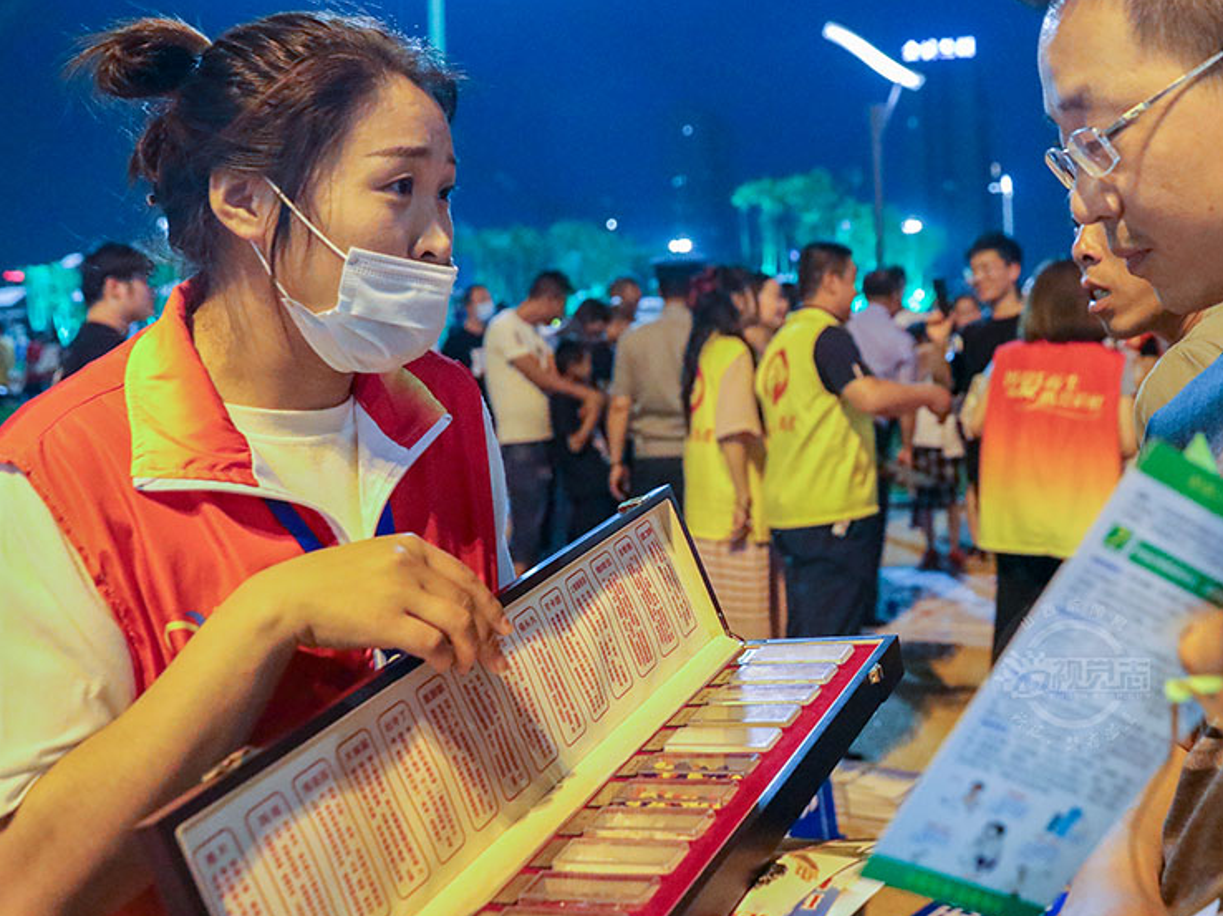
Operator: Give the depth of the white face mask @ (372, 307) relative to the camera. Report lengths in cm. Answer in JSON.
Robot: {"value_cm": 106.5}
